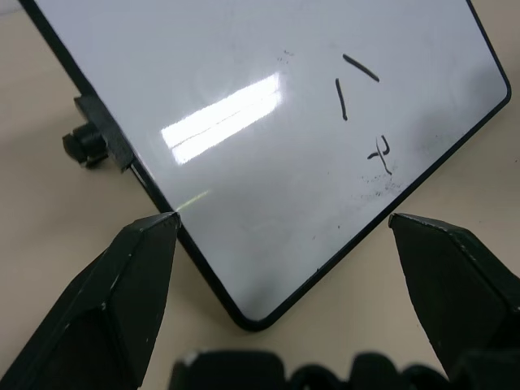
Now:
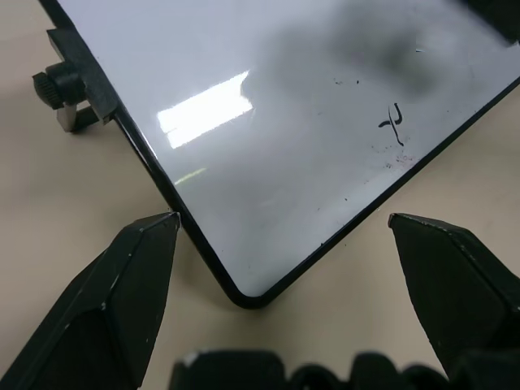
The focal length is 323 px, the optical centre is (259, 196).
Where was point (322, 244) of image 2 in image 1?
[318, 269]
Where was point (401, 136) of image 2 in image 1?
[389, 166]
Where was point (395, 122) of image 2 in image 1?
[383, 153]
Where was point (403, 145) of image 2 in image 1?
[391, 173]
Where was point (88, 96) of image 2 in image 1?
[108, 151]
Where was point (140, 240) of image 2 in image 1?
on the gripper
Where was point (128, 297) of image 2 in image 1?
on the gripper
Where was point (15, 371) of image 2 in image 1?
on the gripper
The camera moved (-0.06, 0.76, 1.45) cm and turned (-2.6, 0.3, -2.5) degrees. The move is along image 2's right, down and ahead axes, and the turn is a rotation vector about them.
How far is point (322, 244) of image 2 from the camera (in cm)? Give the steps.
Match in image 1: (318, 269)
Lens distortion: small
Without the rotation = (318, 269) rotated by (2.6, -0.3, 2.5) degrees = (313, 256)
Disparity in y = 256 - 244 = 12 px
Pixels from centre = 256 - 196 = 60 px
Depth = (focal length * move down - pixels from centre * move ahead) / disparity = (323 * 0.76 - 60 * 1.45) / 12 = (245.48 - 87) / 12 = 158.48 / 12 = 13.2 cm
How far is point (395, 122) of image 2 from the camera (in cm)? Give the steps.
Match in image 1: (383, 153)
Lens distortion: small
Without the rotation = (383, 153) rotated by (2.6, -0.3, 2.5) degrees = (384, 144)
Disparity in y = 144 - 122 = 22 px
Pixels from centre = 144 - 196 = -52 px
Depth = (focal length * move down - pixels from centre * move ahead) / disparity = (323 * 0.76 - (-52) * 1.45) / 22 = (245.48 - (-75.4)) / 22 = 320.88 / 22 = 14.6 cm
